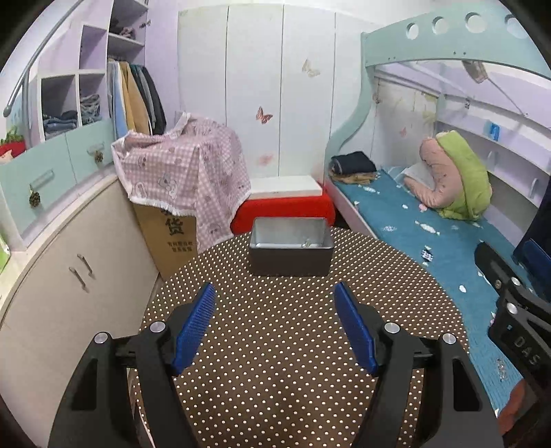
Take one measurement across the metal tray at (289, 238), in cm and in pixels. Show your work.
Actual span ≈ 11.8 cm
Edges: (291, 217), (291, 276)
Span in the image = 276 - 217 = 59 px
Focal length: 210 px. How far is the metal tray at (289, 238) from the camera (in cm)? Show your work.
Depth = focal length · actual span / span in the image = 210 · 11.8 / 59 = 42.0 cm
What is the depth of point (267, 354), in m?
0.263
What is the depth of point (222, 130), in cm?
120.6
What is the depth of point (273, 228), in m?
0.436
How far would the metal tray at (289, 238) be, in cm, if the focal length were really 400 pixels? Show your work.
Depth = focal length · actual span / span in the image = 400 · 11.8 / 59 = 80.0 cm
